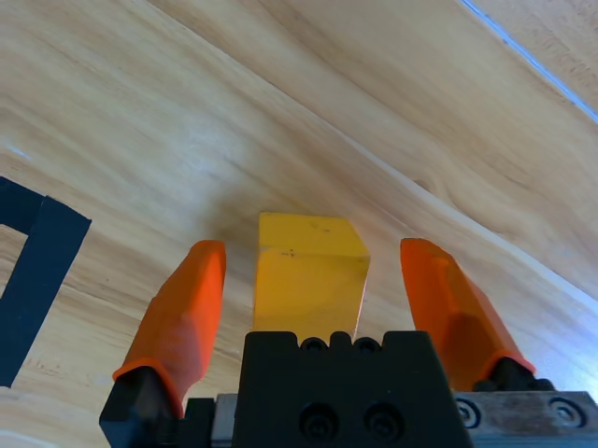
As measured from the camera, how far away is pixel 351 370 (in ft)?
0.240

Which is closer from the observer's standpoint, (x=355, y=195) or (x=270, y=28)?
(x=270, y=28)

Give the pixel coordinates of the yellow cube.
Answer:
(308,271)

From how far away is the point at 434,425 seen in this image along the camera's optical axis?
6.3 centimetres

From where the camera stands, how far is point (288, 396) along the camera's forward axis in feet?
0.225

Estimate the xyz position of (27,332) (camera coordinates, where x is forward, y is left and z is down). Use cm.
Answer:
(17.0, 12.8, 4.7)

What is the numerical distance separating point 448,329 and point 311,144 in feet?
0.288

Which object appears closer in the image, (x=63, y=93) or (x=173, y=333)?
(x=173, y=333)

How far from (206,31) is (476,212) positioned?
139mm

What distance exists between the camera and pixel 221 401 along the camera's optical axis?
0.258 feet

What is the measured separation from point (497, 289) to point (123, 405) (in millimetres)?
180

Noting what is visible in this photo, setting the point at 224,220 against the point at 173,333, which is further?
the point at 224,220

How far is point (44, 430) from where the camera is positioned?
0.191m

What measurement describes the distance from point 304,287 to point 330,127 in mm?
68

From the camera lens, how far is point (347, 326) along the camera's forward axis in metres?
0.132

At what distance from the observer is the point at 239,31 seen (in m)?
0.135

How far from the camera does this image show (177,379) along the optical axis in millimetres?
92

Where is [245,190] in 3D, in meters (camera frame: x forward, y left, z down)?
(0.157, 0.023, -0.018)
